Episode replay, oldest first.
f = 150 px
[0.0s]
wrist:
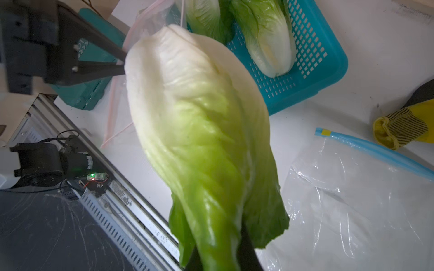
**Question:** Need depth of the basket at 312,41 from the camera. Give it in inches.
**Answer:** Approximately 12.3 in.

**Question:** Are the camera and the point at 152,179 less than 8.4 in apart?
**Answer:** No.

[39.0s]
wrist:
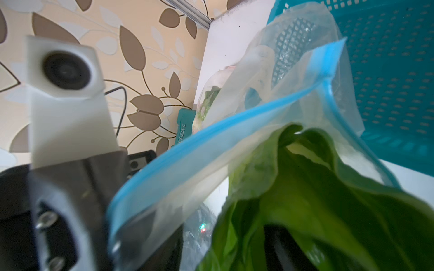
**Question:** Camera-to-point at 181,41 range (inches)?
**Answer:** Approximately 28.3 in.

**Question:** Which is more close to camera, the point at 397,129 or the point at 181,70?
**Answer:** The point at 397,129.

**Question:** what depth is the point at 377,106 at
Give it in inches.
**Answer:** Approximately 9.4 in.

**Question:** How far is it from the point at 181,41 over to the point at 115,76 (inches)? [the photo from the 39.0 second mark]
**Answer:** Approximately 12.8 in.

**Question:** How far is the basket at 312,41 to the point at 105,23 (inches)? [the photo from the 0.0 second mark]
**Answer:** Approximately 21.9 in.

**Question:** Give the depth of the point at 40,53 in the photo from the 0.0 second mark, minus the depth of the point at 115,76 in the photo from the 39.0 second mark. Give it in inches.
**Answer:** -17.7 in.

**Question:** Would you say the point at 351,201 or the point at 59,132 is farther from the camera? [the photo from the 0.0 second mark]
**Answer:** The point at 59,132.

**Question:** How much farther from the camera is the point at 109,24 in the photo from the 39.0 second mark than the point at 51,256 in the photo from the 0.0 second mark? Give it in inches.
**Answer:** 5.0 in.

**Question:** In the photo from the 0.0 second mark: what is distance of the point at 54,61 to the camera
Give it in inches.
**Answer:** Approximately 6.2 in.

